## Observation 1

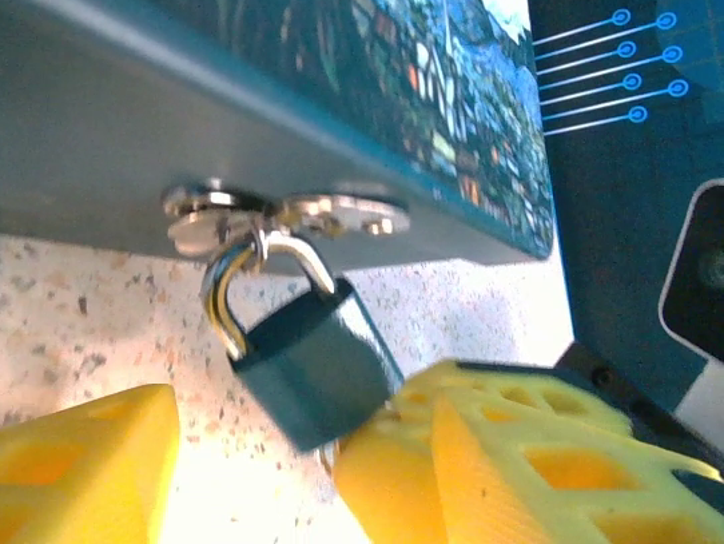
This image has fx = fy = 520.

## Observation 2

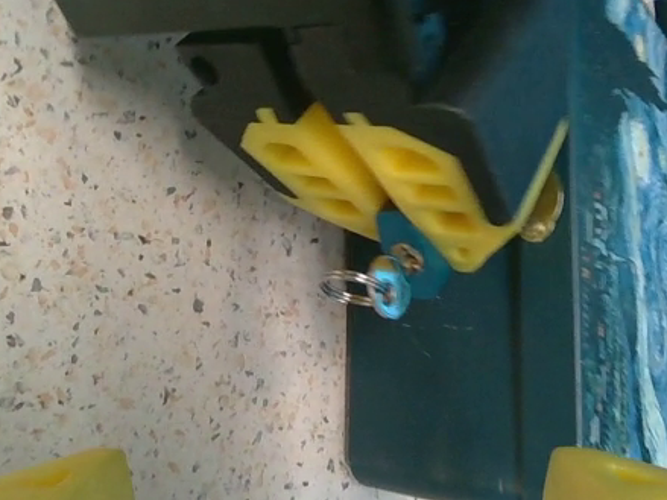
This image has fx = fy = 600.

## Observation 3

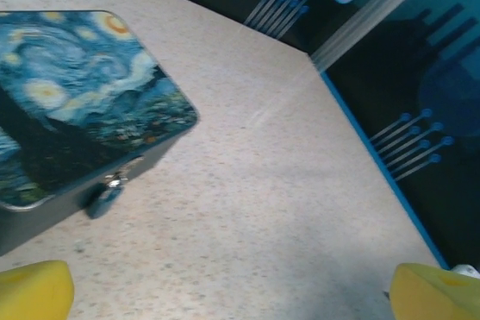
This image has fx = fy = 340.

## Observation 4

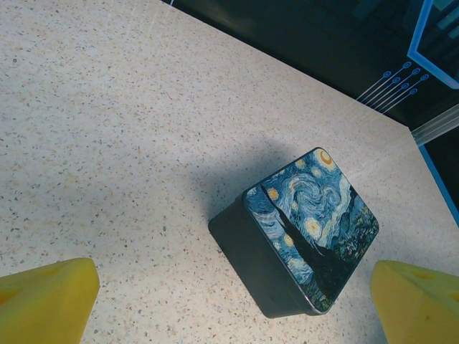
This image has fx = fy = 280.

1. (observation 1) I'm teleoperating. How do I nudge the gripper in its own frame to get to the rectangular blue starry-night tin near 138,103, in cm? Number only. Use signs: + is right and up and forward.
[-1.5, 6.1, -2.0]
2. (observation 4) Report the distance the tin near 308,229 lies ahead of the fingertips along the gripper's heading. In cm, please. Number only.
15.6
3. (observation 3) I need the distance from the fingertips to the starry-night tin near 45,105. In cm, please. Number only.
16.5
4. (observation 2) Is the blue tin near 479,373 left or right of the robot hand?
right
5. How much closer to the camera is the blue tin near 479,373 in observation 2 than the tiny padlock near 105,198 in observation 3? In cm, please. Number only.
8.6
